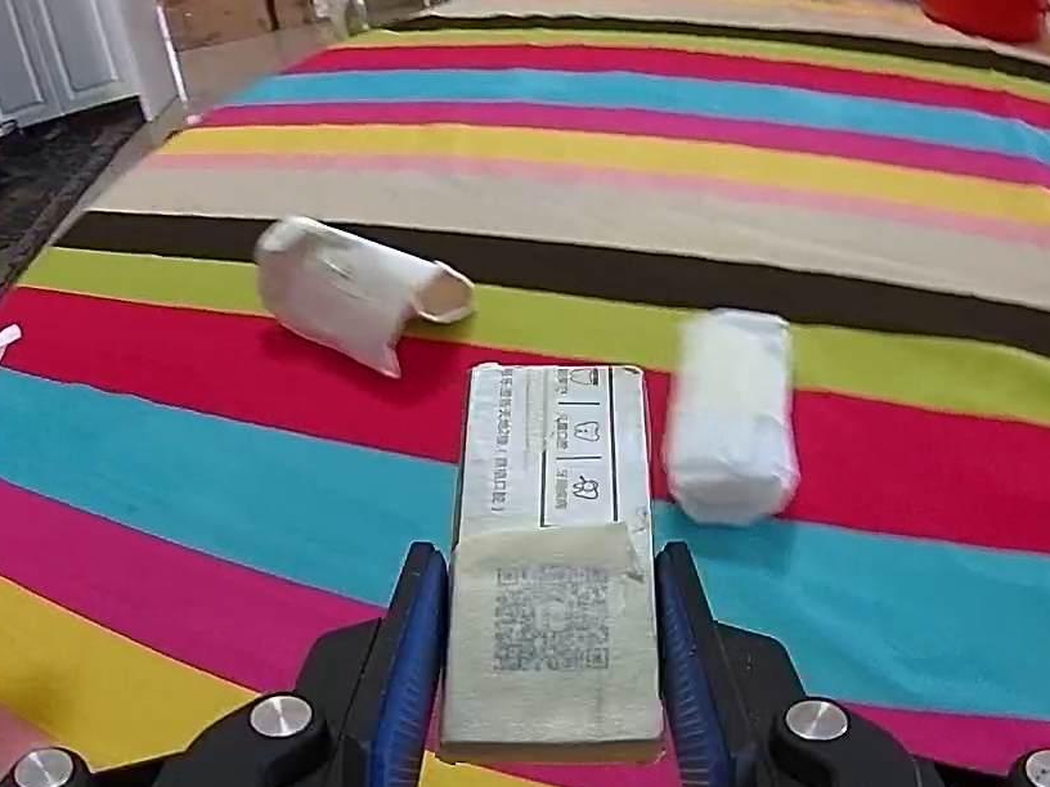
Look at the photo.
Input: A pointer held at the tipped white paper cup should indicate the white tissue pack. Which way in the image does it aim horizontally, right or left?
Output: right
Input: To grab the white tissue pack from the side while staying clear of the tipped white paper cup, approach from its right or left side, camera's view?
Output: right
